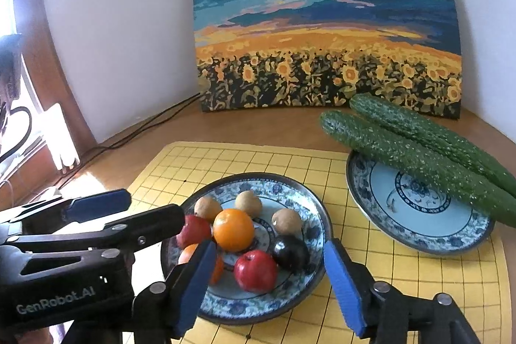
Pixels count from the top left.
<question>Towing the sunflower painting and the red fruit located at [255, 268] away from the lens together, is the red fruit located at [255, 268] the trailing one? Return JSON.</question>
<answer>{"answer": "yes"}</answer>
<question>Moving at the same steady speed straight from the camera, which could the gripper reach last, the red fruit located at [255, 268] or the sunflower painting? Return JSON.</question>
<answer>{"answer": "the sunflower painting"}</answer>
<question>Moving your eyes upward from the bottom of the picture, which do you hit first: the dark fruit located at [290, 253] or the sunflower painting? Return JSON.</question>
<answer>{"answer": "the dark fruit"}</answer>
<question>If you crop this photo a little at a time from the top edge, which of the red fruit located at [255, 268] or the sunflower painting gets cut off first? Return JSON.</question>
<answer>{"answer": "the sunflower painting"}</answer>
